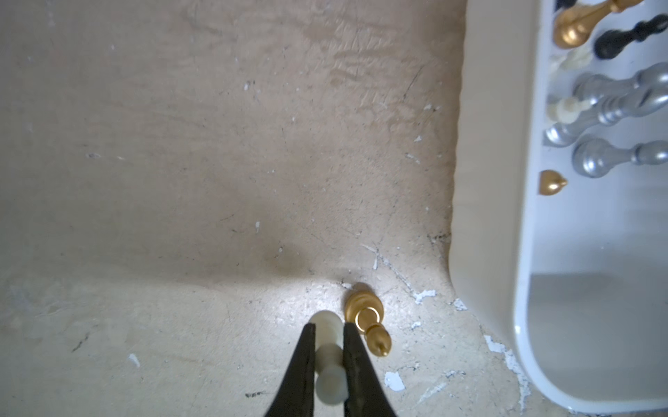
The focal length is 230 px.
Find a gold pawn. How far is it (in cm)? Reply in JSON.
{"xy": [365, 311], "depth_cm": 14.2}
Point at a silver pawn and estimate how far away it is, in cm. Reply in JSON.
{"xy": [597, 157], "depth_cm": 16.2}
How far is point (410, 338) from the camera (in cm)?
16.2
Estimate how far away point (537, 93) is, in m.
0.089
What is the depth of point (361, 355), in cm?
7.5
